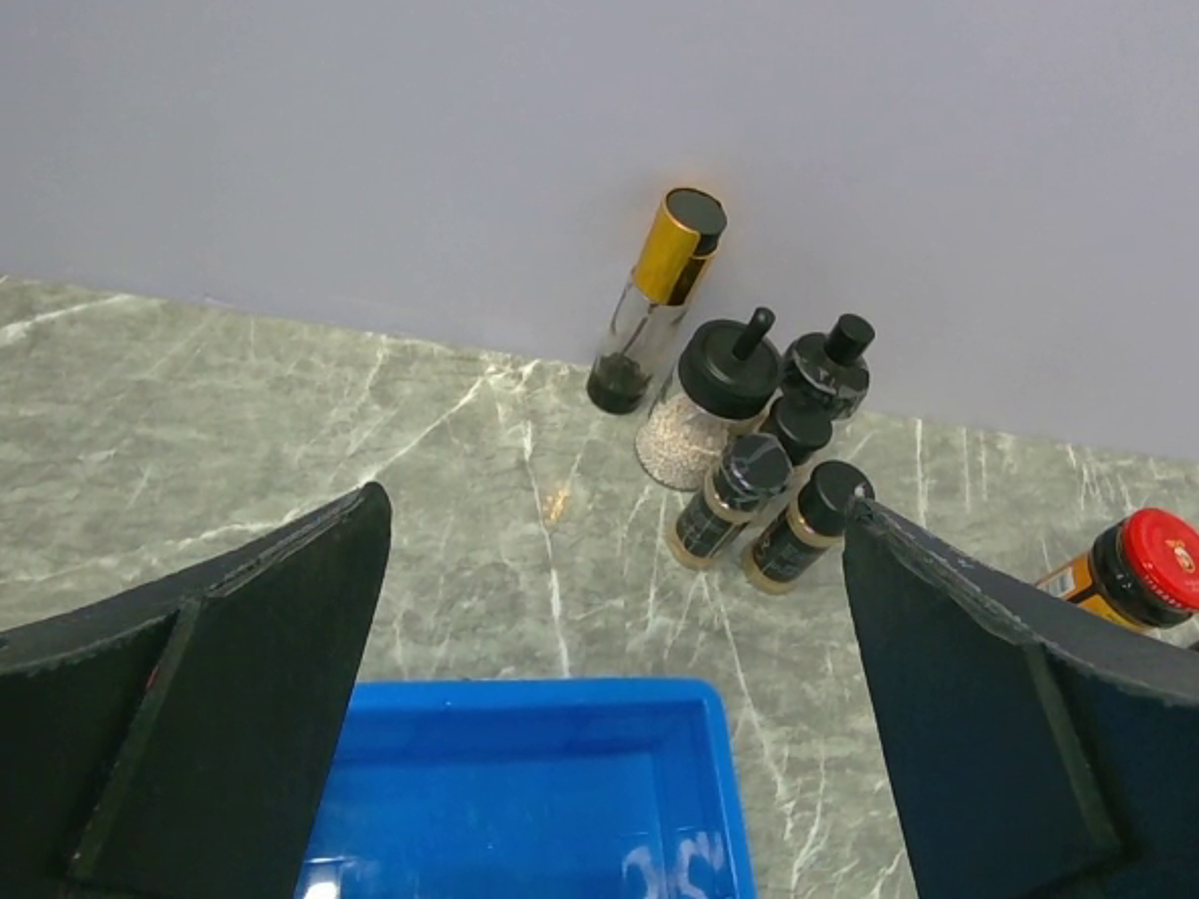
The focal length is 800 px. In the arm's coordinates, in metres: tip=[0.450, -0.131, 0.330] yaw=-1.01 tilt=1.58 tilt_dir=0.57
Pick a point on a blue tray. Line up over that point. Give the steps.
Blue tray: at (547, 788)
Going straight down, the gripper lands at: (422, 850)
Gap right in the image ≈ 0.058 m
Gap up in the image ≈ 0.033 m
Image right, in the arm's axes = (cos(yaw), sin(yaw)) = (cos(-1.01), sin(-1.01)) = (0.532, -0.847)
Image up, in the arm's axes = (-sin(yaw), cos(yaw)) = (0.847, 0.532)
Move = gap right * image right + gap up * image up = 0.058 * (0.532, -0.847) + 0.033 * (0.847, 0.532) = (0.059, -0.032) m
Goal = tip + move = (0.450, -0.131) + (0.059, -0.032) = (0.509, -0.163) m
Distance to move = sqrt(0.059^2 + (-0.032)^2) = 0.067 m
Already lined up (within 0.02 m)? 0.067 >= 0.02, so no
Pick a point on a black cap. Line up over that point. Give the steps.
Black cap: at (726, 361)
Going straight down, the gripper lands at: (422, 850)
Gap right in the image ≈ 0.118 m
Gap up in the image ≈ 0.254 m
Image right, in the arm's axes = (cos(yaw), sin(yaw)) = (cos(-1.01), sin(-1.01)) = (0.532, -0.847)
Image up, in the arm's axes = (-sin(yaw), cos(yaw)) = (0.847, 0.532)
Move = gap right * image right + gap up * image up = 0.118 * (0.532, -0.847) + 0.254 * (0.847, 0.532) = (0.278, 0.035) m
Goal = tip + move = (0.450, -0.131) + (0.278, 0.035) = (0.728, -0.096) m
Distance to move = sqrt(0.278^2 + 0.035^2) = 0.280 m
Already lined up (within 0.02 m)? 0.280 >= 0.02, so no
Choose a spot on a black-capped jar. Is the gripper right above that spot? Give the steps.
Black-capped jar: at (754, 468)
Going straight down, the gripper lands at: (422, 850)
Gap right in the image ≈ 0.135 m
Gap up in the image ≈ 0.182 m
Image right, in the arm's axes = (cos(yaw), sin(yaw)) = (cos(-1.01), sin(-1.01)) = (0.532, -0.847)
Image up, in the arm's axes = (-sin(yaw), cos(yaw)) = (0.847, 0.532)
Move = gap right * image right + gap up * image up = 0.135 * (0.532, -0.847) + 0.182 * (0.847, 0.532) = (0.226, -0.018) m
Goal = tip + move = (0.450, -0.131) + (0.226, -0.018) = (0.676, -0.149) m
Distance to move = sqrt(0.226^2 + (-0.018)^2) = 0.227 m
Lined up (within 0.02 m)? 0.227 >= 0.02, so no
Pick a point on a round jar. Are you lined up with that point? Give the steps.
Round jar: at (1149, 574)
Going straight down, the gripper lands at: (422, 850)
Gap right in the image ≈ 0.372 m
Gap up in the image ≈ 0.148 m
Image right, in the arm's axes = (cos(yaw), sin(yaw)) = (cos(-1.01), sin(-1.01)) = (0.532, -0.847)
Image up, in the arm's axes = (-sin(yaw), cos(yaw)) = (0.847, 0.532)
Move = gap right * image right + gap up * image up = 0.372 * (0.532, -0.847) + 0.148 * (0.847, 0.532) = (0.323, -0.236) m
Goal = tip + move = (0.450, -0.131) + (0.323, -0.236) = (0.773, -0.367) m
Distance to move = sqrt(0.323^2 + (-0.236)^2) = 0.400 m
Lined up (within 0.02 m)? 0.400 >= 0.02, so no
